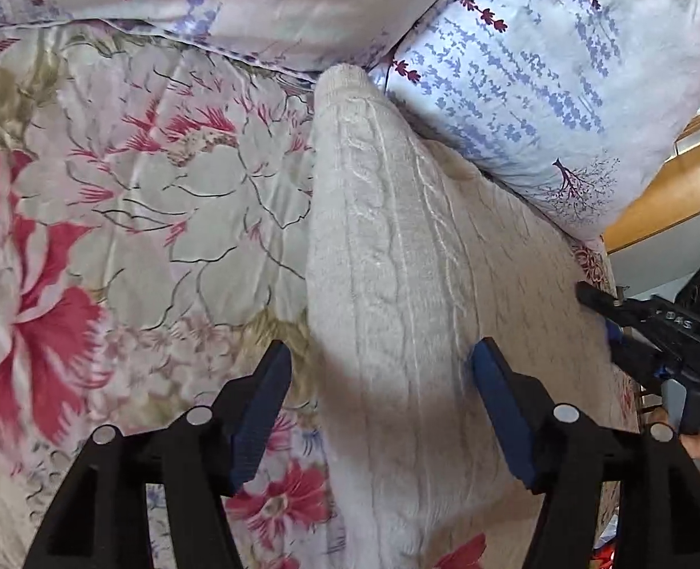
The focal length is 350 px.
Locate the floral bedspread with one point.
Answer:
(71, 241)

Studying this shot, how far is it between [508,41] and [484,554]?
0.323m

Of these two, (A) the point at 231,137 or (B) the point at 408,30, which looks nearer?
(A) the point at 231,137

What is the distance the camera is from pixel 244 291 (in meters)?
0.135

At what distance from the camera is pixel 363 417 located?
0.110 m

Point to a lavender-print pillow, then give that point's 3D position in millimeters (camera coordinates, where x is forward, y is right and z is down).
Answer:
(557,75), at (183, 144, -146)

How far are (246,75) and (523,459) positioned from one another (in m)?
0.213

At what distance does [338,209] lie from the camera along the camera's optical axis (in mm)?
135

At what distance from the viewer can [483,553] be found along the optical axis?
0.517ft

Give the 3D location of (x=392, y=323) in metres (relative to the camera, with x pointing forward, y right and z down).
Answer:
(0.118, 0.014, 0.013)

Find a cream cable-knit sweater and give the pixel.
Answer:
(397, 281)

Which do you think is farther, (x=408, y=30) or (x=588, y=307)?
(x=588, y=307)

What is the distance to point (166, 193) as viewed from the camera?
12.6 cm

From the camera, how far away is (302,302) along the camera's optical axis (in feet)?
0.487

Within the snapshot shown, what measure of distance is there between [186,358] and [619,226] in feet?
5.640

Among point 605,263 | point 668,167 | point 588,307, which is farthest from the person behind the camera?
point 668,167

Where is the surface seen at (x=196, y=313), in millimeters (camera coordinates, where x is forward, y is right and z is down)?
(121, -57, 11)

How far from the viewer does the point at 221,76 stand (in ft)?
0.515

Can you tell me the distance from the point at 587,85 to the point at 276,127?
0.227 m

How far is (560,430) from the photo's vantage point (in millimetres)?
68
